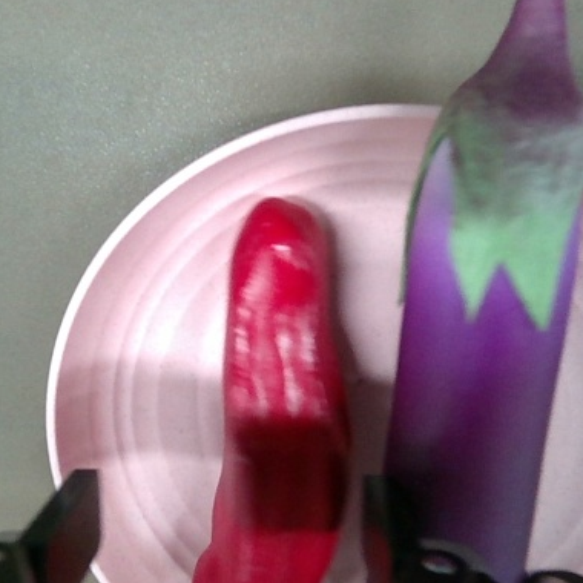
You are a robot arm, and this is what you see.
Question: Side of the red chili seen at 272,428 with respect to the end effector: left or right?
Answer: right

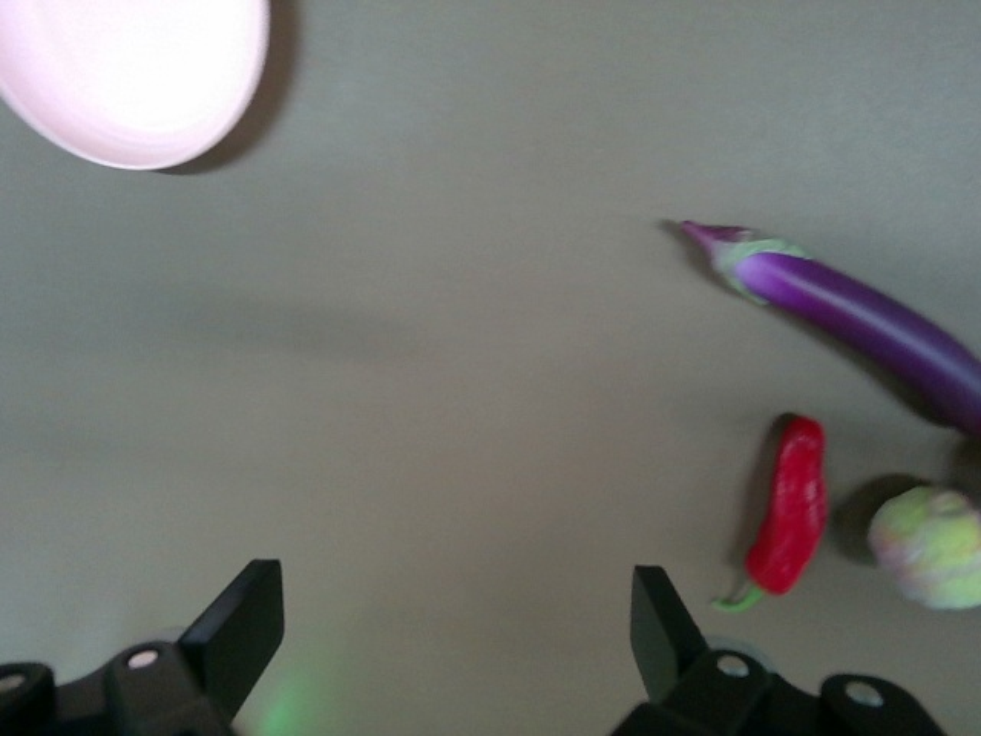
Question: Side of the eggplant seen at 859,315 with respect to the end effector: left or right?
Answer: right

